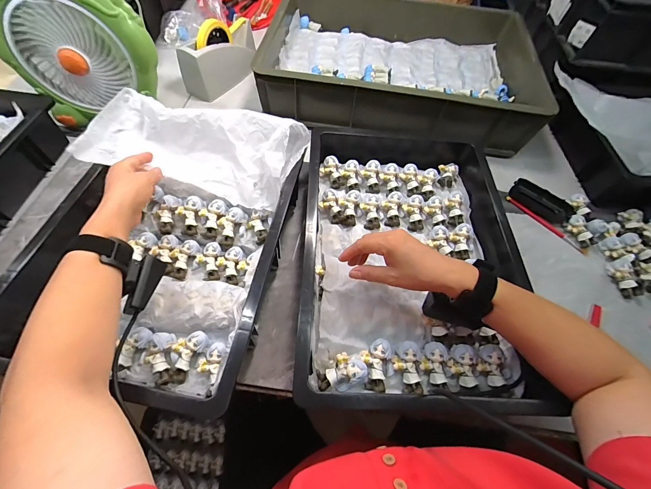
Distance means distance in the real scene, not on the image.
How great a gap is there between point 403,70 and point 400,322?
602mm

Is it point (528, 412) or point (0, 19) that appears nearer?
point (528, 412)

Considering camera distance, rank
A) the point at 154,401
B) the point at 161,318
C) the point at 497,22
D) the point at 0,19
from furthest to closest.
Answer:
the point at 497,22 → the point at 0,19 → the point at 161,318 → the point at 154,401

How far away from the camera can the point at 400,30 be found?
0.771 metres

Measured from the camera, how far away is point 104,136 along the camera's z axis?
459mm

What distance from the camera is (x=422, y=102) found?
1.876 ft

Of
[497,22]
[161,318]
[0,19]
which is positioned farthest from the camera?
[497,22]

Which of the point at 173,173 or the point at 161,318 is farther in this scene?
the point at 173,173

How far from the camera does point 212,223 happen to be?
0.464 meters

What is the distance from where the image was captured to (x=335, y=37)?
763 millimetres

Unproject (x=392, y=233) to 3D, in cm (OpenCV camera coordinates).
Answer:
(8.3, -1.4, 36.2)

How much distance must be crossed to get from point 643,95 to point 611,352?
51.2 centimetres

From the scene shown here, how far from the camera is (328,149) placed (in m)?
0.573

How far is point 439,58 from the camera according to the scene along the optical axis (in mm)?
732

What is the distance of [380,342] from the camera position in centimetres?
38.2

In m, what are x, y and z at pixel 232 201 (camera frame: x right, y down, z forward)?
(-0.149, -0.069, 0.473)

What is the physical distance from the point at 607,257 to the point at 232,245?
0.598 m

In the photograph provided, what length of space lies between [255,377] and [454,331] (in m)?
0.282

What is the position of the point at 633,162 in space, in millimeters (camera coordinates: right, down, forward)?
(460, -122, 440)

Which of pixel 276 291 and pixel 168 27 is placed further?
pixel 168 27

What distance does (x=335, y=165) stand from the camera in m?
0.542

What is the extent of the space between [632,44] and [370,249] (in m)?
0.738

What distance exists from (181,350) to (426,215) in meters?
0.430
